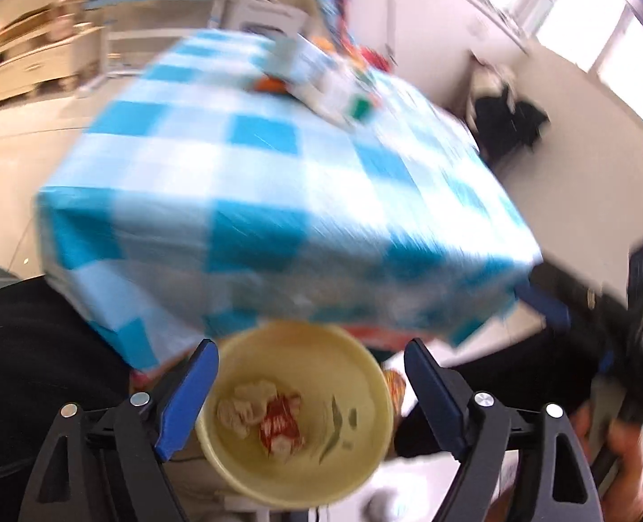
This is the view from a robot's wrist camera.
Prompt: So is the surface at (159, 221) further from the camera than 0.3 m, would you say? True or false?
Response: false

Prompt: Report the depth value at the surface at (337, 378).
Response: ~0.361 m

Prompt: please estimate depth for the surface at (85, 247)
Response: ~0.120 m

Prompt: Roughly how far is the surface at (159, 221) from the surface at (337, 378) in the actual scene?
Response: ~0.319 m

